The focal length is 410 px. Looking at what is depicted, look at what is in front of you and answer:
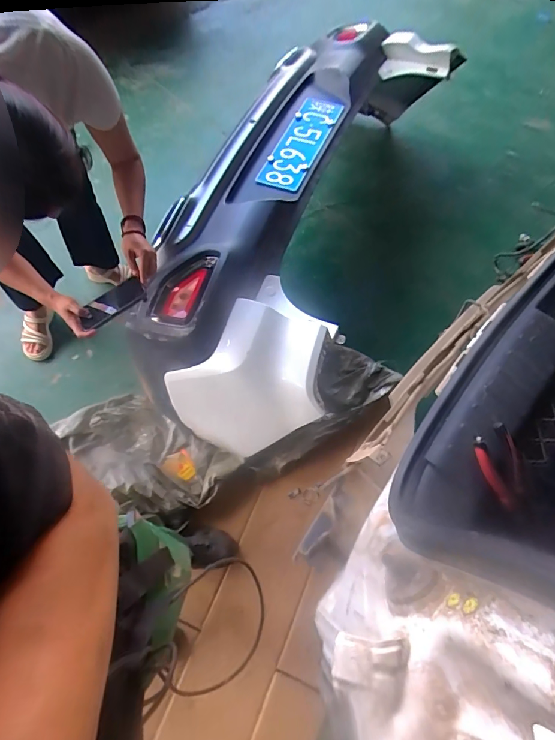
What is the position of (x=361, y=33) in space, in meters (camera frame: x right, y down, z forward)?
(0.270, -1.079, 1.305)

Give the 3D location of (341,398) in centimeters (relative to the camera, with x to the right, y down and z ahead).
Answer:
(22.2, 9.9, 141.0)

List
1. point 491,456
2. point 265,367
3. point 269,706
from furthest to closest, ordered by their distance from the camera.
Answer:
point 269,706 > point 265,367 > point 491,456

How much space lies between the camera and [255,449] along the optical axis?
115.8 cm

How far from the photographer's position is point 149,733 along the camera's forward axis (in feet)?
3.539

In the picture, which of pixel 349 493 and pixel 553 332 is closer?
pixel 553 332

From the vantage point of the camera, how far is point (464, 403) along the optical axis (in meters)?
0.647

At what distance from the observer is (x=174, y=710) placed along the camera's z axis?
3.650 feet

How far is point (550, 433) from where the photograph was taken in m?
0.660

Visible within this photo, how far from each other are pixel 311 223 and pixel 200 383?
3.112ft

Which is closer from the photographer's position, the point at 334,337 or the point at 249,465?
the point at 334,337

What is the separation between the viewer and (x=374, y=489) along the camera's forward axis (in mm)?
793

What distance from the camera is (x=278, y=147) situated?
47.40 inches

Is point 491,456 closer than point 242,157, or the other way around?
point 491,456

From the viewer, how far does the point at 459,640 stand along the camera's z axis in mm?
329

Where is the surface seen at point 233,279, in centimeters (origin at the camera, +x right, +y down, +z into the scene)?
(-11.7, -24.1, 108.0)

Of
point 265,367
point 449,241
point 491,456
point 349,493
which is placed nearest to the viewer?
point 491,456

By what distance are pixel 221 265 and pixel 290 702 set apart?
120.4 cm

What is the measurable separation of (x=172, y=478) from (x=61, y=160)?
2.972 feet

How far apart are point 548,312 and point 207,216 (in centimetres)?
83.4

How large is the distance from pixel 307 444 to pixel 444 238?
1.038m

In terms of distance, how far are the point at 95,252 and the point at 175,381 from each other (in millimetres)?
656

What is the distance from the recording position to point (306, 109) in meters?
1.253
